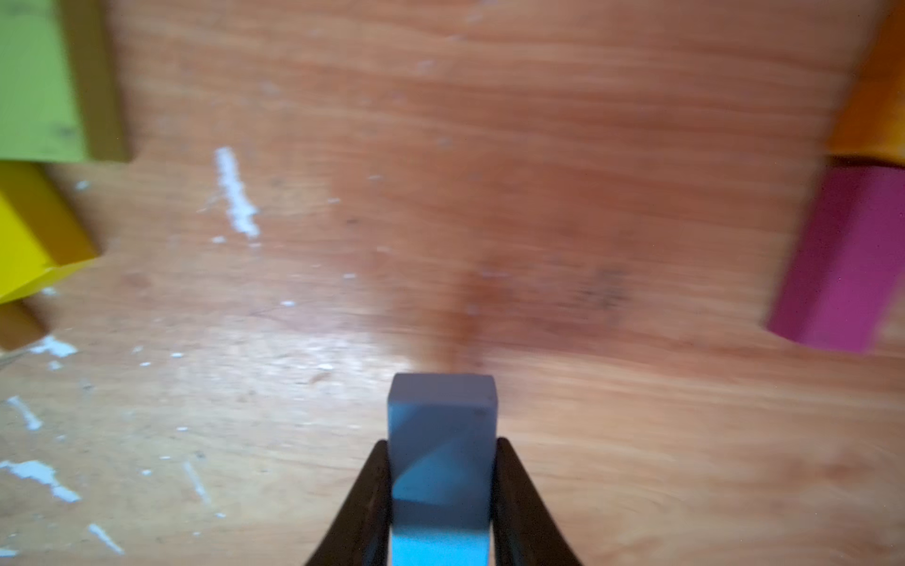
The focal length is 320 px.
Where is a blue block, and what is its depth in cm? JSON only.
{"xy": [441, 405], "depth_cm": 7.6}
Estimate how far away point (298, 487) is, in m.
0.138
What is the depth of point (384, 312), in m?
0.123
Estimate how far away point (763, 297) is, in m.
0.132
